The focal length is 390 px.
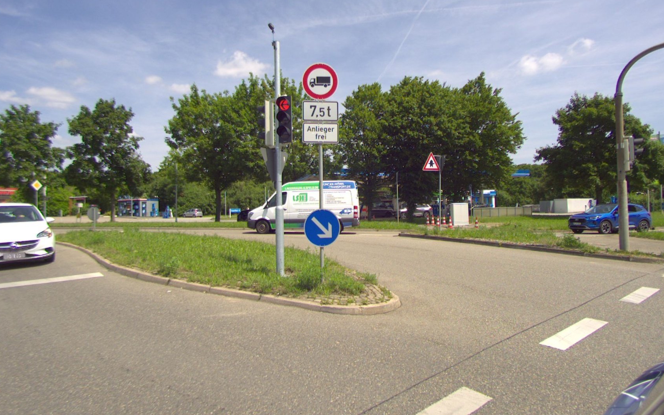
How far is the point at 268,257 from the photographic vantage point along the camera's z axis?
347 inches

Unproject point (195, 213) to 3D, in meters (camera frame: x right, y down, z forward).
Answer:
(-23.86, 1.04, 67.35)

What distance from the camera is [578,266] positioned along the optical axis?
8.98 meters

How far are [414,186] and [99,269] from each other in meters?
26.1

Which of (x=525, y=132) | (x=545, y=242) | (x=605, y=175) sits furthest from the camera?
(x=605, y=175)

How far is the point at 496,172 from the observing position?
34.0 m

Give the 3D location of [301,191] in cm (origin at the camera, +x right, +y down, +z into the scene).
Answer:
(-156, -75, 1935)

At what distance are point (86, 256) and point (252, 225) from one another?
9649 mm

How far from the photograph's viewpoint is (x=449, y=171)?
3139 cm

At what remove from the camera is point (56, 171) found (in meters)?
39.5

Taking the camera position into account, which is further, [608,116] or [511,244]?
[608,116]

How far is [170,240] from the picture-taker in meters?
12.4

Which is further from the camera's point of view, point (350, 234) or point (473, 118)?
point (473, 118)

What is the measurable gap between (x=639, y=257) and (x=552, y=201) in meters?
66.9

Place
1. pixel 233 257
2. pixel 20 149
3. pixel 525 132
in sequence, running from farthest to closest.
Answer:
pixel 20 149 → pixel 525 132 → pixel 233 257

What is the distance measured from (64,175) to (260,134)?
121 feet

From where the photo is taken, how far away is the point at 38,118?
3959 centimetres

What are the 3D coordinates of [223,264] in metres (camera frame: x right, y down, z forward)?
(-2.11, 1.06, 7.52)

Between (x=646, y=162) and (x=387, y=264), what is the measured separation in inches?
1512

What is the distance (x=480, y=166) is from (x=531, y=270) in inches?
992

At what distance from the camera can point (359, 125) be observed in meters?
32.7

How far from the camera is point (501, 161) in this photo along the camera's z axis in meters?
30.4

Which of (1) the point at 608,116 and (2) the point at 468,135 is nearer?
(2) the point at 468,135
